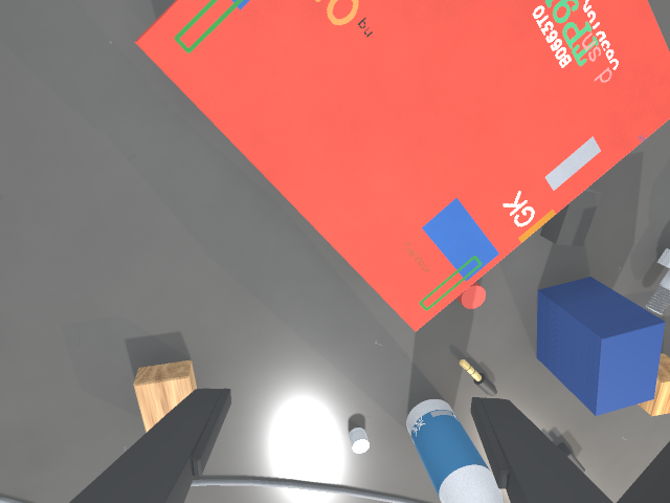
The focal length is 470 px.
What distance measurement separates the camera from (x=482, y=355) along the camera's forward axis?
17.35 inches

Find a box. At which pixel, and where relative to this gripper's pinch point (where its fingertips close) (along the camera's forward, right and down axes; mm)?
[422,117], offset (126, 43, -110)

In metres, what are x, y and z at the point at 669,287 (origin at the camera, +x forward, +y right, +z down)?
(0.422, 0.303, 0.033)

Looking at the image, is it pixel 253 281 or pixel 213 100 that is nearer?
pixel 213 100

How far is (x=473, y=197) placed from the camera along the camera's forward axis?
0.895ft

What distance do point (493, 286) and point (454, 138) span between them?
0.20m

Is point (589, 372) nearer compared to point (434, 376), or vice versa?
point (589, 372)

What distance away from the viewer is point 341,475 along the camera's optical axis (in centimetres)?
46.3

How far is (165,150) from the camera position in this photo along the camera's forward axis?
0.32 meters

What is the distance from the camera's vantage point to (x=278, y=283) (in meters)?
0.37

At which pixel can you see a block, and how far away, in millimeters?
(162,389), 361 millimeters

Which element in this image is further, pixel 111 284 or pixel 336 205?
pixel 111 284

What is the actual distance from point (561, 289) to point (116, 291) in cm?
37.3

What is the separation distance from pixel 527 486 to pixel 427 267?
198 millimetres

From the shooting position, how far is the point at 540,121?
0.863 ft

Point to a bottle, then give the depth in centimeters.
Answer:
[450,455], 38.7 centimeters

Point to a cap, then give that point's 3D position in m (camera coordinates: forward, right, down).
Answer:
(472, 297), at (0.399, 0.118, 0.039)

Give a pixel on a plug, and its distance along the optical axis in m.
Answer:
[479, 379], 0.439 m

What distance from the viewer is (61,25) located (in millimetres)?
282

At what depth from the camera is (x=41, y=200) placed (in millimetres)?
316

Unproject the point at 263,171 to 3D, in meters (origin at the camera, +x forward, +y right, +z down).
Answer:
(0.244, -0.038, -0.042)

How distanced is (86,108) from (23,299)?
0.15 meters
